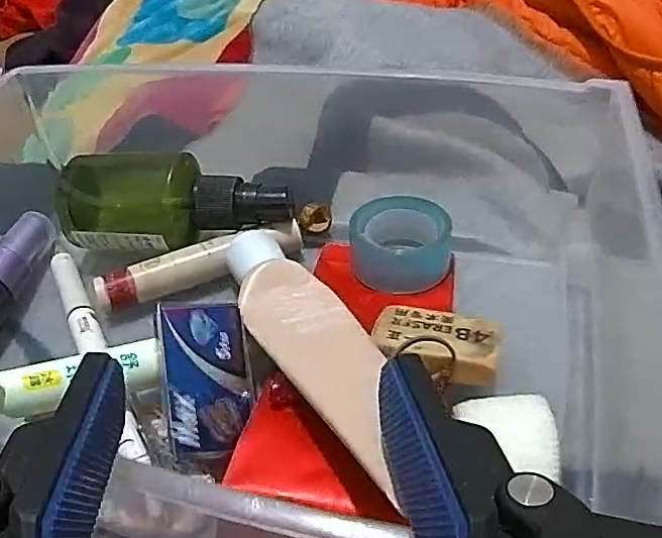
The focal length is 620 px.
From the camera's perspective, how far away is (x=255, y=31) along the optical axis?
0.404 meters

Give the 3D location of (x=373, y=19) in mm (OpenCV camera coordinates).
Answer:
(30, -155, 371)

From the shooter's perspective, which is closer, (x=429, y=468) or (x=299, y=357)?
(x=429, y=468)

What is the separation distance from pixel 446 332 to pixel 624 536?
0.381 ft

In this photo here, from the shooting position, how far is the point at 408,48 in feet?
1.153

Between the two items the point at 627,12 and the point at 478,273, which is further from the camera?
the point at 627,12

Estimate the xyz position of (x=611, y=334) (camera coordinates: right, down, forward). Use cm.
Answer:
(8.7, 2.1, 17.8)

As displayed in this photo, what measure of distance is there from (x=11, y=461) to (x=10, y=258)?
0.181m

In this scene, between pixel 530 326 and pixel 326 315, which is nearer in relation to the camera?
pixel 326 315

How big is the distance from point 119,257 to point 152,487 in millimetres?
157

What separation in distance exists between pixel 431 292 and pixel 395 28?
20.8cm

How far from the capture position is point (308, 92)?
0.220m

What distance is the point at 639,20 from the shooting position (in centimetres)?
37.5

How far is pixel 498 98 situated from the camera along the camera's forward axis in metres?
0.204

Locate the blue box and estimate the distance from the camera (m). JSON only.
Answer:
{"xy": [206, 375], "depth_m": 0.186}

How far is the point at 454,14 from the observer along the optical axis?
395 millimetres

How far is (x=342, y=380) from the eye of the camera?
0.527ft

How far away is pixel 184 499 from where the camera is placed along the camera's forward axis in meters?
0.110
